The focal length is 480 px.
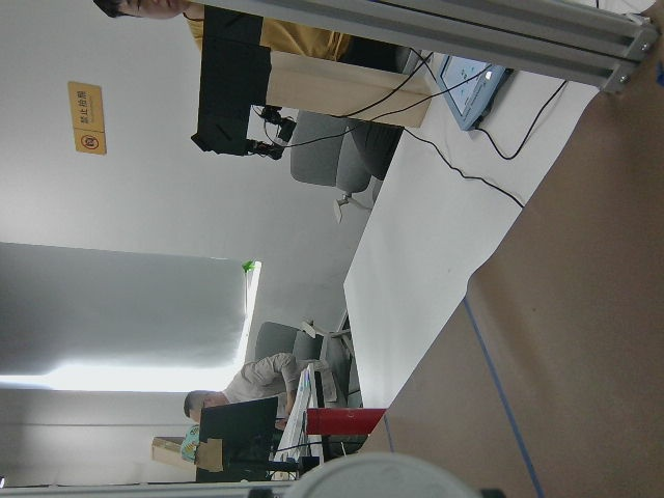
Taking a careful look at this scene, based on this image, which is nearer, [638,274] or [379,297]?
[638,274]

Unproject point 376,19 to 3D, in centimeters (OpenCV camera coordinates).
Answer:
(3.6, -19.0, 40.0)

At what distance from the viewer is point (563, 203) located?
551mm

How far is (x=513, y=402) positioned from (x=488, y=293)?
14.9 cm

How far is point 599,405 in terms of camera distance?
0.481m

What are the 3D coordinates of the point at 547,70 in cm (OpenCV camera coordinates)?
(20.1, -16.7, 45.0)

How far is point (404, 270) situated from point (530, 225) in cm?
64.3

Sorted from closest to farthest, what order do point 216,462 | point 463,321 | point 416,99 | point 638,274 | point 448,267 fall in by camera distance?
point 638,274, point 463,321, point 448,267, point 416,99, point 216,462

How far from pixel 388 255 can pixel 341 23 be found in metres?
0.987

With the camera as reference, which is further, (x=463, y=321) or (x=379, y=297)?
(x=379, y=297)

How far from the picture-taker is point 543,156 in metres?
0.753

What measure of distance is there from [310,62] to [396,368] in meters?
0.782

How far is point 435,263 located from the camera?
1.077m

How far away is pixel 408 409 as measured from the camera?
91.0cm

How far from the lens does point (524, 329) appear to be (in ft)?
1.973

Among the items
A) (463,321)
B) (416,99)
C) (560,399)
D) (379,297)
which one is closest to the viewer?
(560,399)

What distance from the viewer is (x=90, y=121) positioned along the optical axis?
2.506 metres

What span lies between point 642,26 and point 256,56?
80.3 cm

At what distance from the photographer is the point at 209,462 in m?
1.983

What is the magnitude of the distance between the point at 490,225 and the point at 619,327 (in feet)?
1.414

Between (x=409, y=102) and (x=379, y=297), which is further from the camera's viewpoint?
(x=379, y=297)

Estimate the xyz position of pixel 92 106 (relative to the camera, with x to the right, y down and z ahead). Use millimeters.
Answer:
(-1229, -722, 2449)

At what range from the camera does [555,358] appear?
0.546 meters
